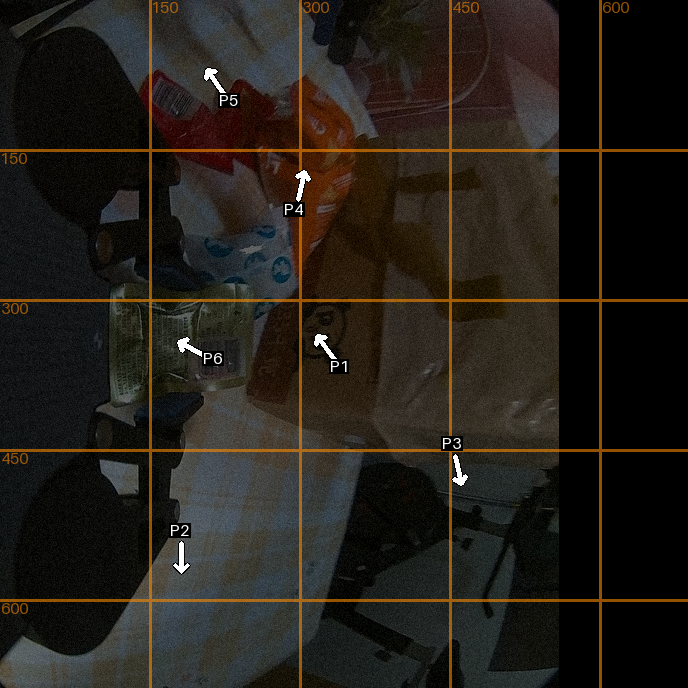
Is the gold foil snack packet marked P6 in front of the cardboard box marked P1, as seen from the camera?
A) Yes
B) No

A)

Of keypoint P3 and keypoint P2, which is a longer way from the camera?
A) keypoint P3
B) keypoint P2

A)

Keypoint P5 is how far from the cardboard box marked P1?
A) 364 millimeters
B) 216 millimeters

B)

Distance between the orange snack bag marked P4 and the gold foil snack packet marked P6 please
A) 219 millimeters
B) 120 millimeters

B)

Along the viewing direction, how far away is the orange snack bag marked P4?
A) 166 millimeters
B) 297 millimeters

A)

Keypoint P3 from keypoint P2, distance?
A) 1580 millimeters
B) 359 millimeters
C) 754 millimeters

A)

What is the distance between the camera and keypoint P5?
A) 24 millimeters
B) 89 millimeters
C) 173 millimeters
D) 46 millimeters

C)

